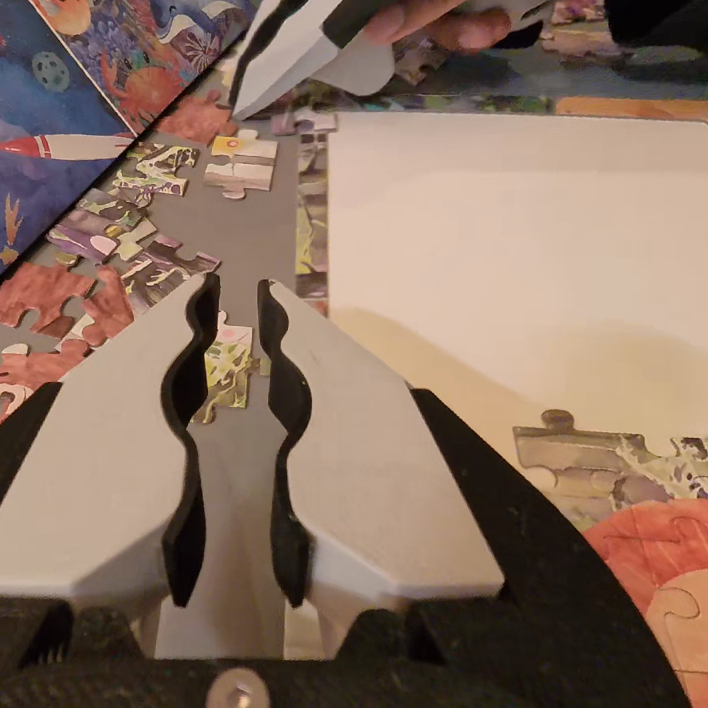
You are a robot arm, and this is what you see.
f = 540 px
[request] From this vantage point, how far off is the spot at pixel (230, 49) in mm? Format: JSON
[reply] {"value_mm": 295}
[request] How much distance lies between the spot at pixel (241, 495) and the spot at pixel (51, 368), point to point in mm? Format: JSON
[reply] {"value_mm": 85}
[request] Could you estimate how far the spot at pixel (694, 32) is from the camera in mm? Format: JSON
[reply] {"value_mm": 272}
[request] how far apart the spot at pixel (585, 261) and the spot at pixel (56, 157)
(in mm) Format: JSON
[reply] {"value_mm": 229}
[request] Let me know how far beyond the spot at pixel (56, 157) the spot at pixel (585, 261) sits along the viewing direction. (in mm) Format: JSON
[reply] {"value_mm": 37}
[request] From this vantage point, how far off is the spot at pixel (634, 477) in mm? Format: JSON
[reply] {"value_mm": 199}
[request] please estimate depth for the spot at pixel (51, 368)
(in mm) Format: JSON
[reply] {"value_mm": 180}
